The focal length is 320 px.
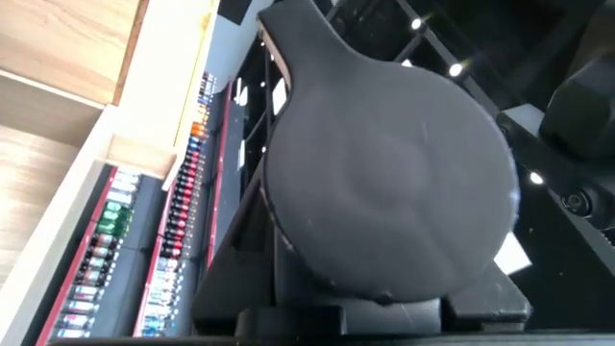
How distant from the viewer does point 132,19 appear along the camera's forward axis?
61.2cm

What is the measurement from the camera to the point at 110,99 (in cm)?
71.6

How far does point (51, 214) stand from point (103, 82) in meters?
0.339

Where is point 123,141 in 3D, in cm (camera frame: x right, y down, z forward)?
(-47.8, -7.6, 81.3)

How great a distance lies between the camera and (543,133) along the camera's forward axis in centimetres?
21.5

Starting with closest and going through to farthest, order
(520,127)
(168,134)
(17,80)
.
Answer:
(520,127)
(17,80)
(168,134)

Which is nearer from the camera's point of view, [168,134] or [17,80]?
[17,80]

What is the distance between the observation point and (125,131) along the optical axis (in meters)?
0.794

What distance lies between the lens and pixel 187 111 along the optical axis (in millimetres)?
848

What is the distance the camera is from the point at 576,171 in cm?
19.7

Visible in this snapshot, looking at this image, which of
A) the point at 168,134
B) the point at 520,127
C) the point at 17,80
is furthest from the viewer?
the point at 168,134

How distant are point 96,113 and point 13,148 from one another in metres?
0.183

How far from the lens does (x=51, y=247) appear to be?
0.466 metres

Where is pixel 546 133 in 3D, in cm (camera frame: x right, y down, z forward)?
(16.7, -2.6, 21.3)

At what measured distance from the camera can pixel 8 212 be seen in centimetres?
60.2

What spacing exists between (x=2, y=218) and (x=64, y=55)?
1.127ft

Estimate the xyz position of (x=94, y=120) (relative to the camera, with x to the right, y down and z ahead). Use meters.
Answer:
(-0.496, -0.118, 0.727)

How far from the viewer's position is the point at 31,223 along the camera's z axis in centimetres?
60.8

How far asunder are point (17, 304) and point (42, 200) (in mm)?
337

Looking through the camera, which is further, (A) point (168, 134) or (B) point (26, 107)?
(A) point (168, 134)

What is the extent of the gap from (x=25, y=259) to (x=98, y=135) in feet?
0.936

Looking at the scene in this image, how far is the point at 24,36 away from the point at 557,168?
0.857 metres
